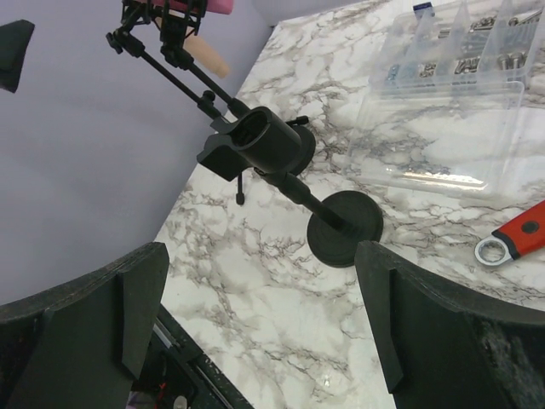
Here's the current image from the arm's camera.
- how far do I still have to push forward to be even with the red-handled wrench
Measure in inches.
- Around 4.0 inches to go.
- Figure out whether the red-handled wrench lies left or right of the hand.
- right
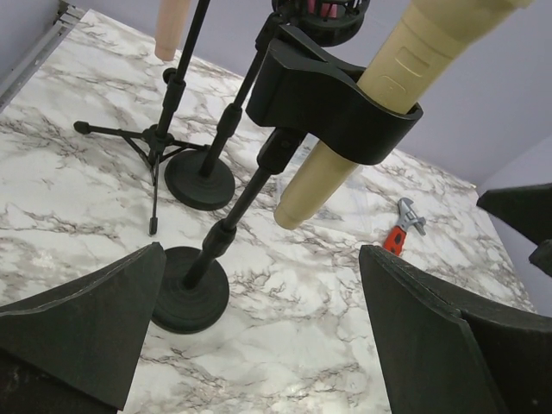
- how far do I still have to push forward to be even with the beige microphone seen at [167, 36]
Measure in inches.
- Around 13.8 inches to go.
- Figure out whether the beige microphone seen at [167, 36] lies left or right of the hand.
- left
